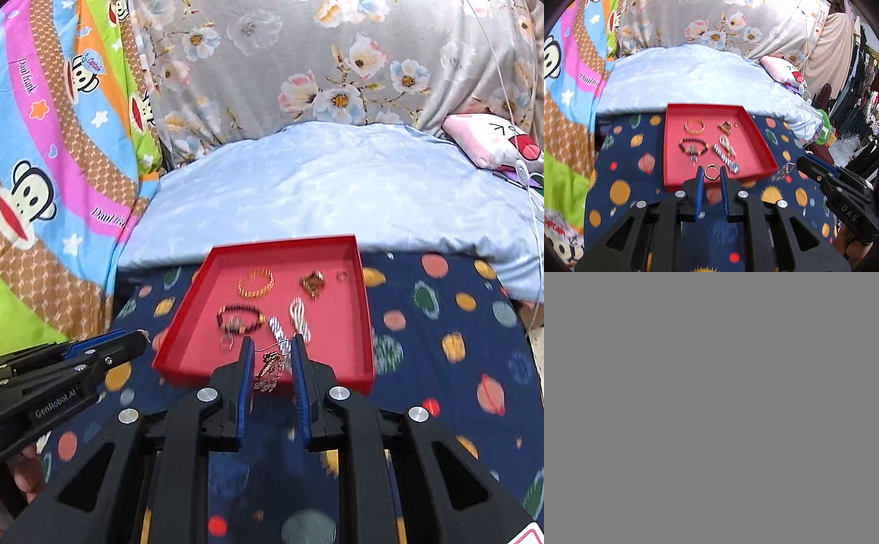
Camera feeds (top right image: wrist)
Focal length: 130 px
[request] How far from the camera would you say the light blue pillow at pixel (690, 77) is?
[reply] 52.3 cm from the camera.
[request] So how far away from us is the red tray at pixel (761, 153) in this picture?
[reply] That's 31.6 cm.
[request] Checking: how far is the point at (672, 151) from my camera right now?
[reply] The point at (672, 151) sits about 29.6 cm away.
